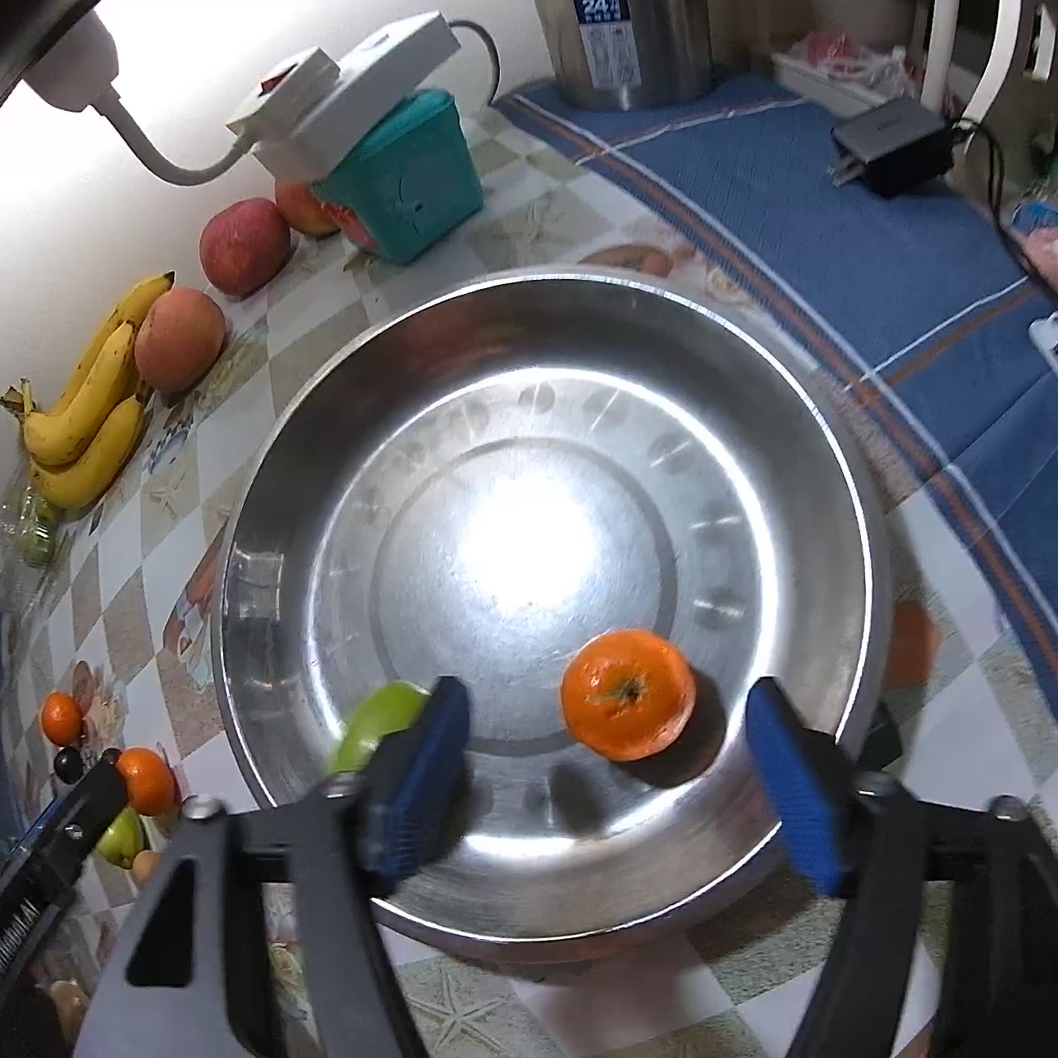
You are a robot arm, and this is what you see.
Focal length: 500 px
the on-screen vertical direction for getting the small orange at column 626, row 689 to the teal box at column 407, row 181 is up
The teal box at column 407, row 181 sits, compared with the small orange at column 626, row 689, to the left in the photo.
toward the small orange at column 626, row 689, the camera-relative depth direction for the teal box at column 407, row 181: closer
In the camera's frame, moving the small orange at column 626, row 689 to where the steel bowl at column 548, row 460 is takes 0.026 meters left, 0.070 meters up and 0.056 meters forward.
